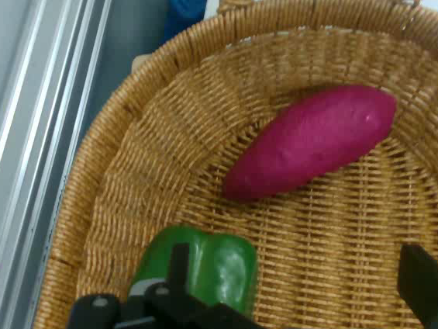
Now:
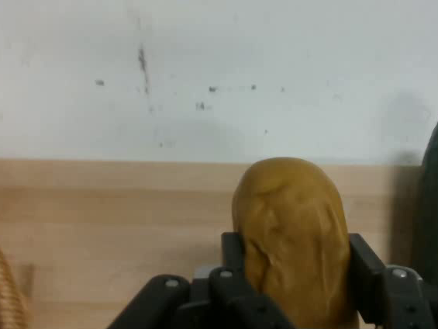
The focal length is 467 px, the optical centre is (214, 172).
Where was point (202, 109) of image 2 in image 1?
out of view
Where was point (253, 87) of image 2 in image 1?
out of view
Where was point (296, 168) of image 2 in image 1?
out of view
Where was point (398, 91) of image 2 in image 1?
out of view
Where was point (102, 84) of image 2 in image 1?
out of view
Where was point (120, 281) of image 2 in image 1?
out of view
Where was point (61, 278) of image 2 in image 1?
out of view
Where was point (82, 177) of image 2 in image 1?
out of view
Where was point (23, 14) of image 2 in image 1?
out of view
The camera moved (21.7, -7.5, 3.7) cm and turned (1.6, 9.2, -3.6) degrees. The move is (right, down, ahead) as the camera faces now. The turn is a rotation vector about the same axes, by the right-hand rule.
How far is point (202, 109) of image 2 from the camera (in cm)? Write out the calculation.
Match in image 1: out of view, so can't triangulate
Depth: about 34.2 cm
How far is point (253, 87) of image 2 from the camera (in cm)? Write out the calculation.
Match in image 1: out of view, so can't triangulate
Depth: about 34.8 cm
